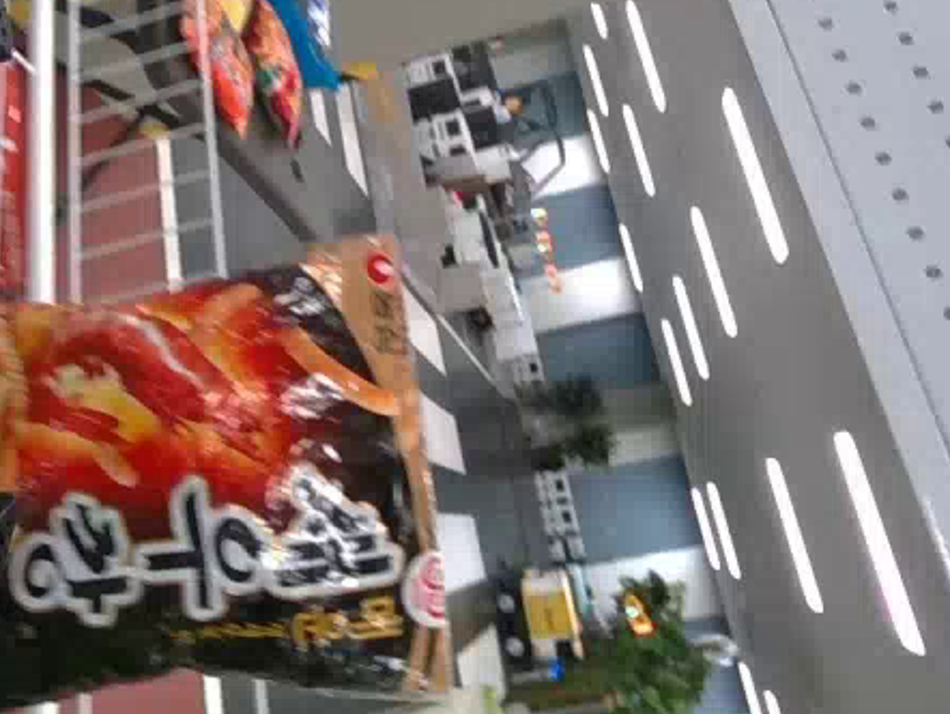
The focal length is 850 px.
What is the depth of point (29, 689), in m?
0.287
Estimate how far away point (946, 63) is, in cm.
32.8
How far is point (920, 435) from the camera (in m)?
0.288
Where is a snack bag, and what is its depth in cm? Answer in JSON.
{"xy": [205, 448], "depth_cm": 29.0}
